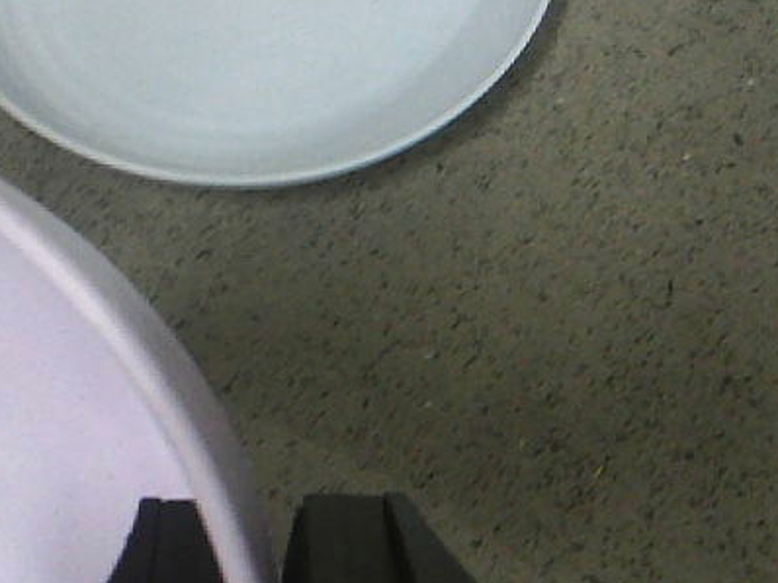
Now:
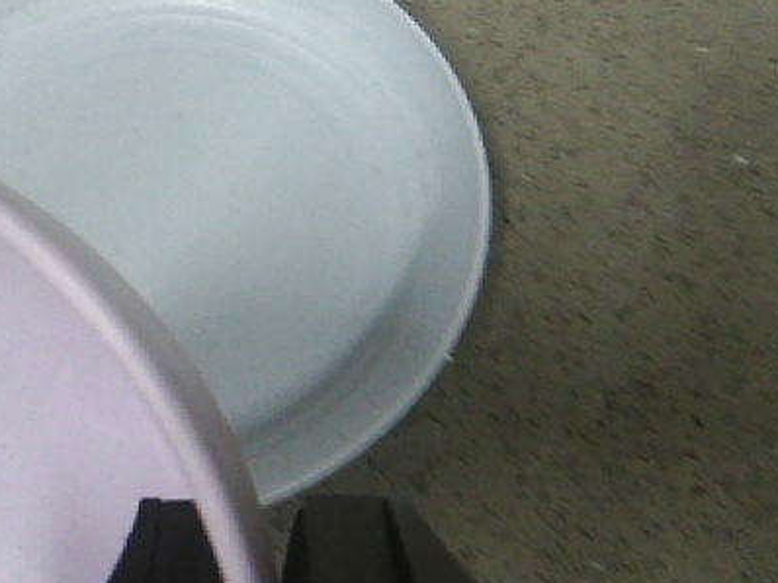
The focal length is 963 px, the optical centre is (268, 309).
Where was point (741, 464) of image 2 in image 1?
[777, 174]
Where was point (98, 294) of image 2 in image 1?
moved
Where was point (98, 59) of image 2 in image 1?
out of view
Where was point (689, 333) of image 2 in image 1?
[734, 67]
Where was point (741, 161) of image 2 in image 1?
out of view
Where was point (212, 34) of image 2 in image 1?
out of view
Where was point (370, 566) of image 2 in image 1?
on the gripper
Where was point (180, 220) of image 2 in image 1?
out of view
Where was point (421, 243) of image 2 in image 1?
out of view
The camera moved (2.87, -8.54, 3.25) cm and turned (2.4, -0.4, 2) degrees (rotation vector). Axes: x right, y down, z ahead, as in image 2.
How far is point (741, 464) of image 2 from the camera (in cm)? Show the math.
Match in image 1: (777, 174)
Lens distortion: small
Corrected for the turn = (777, 174) rotated by (-2.4, 0.4, -2) degrees = (779, 197)
Disparity in y = 197 - 464 = -267 px
Pixels from centre = 197 - 309 = -112 px
Depth = (focal length · move down - pixels from centre · move ahead) / disparity = (963 · (-8.54) - (-112) · 3.25) / (-267) = (-8224.02 - (-364)) / (-267) = -7860.02 / (-267) = 29.4 cm
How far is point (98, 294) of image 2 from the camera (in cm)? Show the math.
Match in image 1: it moved, so can't triangulate
Estimated depth ≈ 9.8 cm
